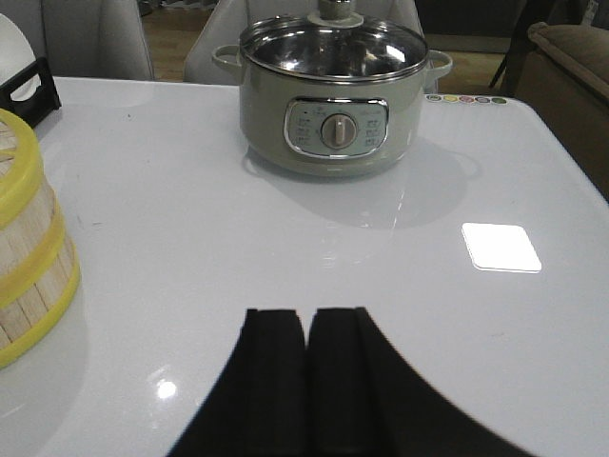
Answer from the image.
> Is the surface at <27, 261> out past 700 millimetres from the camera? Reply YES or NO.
NO
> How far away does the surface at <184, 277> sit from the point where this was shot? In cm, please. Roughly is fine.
Approximately 47 centimetres
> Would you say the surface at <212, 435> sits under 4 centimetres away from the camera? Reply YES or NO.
NO
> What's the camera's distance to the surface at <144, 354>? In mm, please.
Approximately 395 millimetres
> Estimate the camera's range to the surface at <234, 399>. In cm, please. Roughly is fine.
Approximately 8 centimetres
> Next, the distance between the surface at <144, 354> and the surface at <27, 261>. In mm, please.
Approximately 118 millimetres
